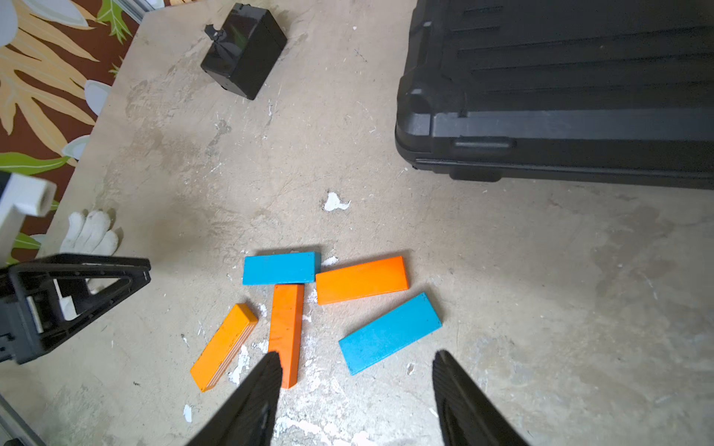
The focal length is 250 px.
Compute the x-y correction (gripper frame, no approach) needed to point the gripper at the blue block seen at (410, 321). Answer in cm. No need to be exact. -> 5 cm to the right, then 8 cm down
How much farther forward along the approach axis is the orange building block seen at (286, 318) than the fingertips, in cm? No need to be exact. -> 12 cm
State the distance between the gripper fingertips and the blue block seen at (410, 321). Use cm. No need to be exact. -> 13 cm
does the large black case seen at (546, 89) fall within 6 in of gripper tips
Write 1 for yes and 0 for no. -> 0
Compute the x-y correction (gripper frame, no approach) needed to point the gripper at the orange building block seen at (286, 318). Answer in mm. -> 71 mm to the left, then 107 mm down
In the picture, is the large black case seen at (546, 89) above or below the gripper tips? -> above
